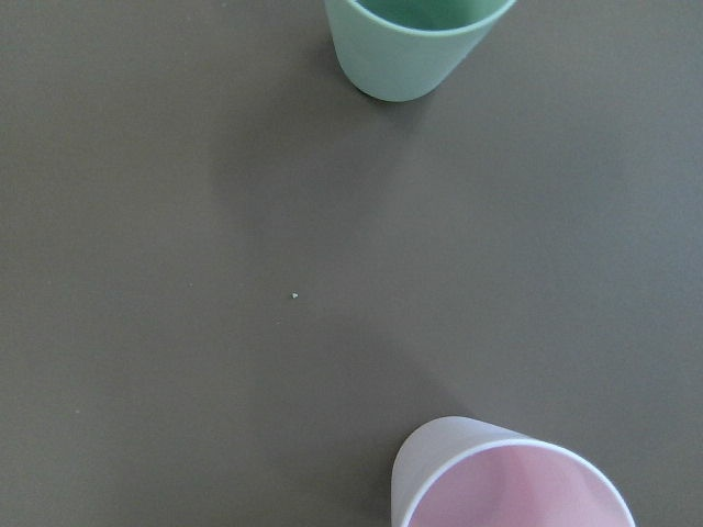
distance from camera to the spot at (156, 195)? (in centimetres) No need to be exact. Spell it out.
Twenty-four centimetres

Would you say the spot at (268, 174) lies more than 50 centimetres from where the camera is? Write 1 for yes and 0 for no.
0

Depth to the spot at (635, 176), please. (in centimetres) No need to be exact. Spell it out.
Twenty-five centimetres

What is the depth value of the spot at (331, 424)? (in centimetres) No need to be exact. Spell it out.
Twenty-three centimetres

